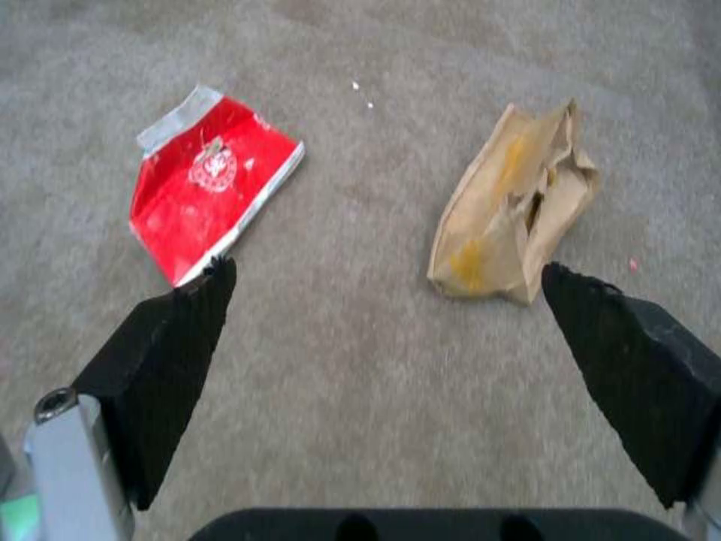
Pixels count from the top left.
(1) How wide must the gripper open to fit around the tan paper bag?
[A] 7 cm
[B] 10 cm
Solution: B
